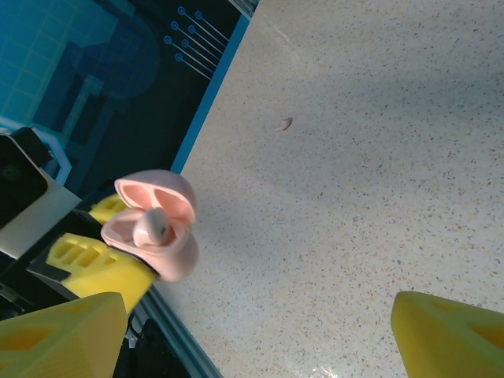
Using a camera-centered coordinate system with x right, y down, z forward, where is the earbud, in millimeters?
(-42, 16, 127)
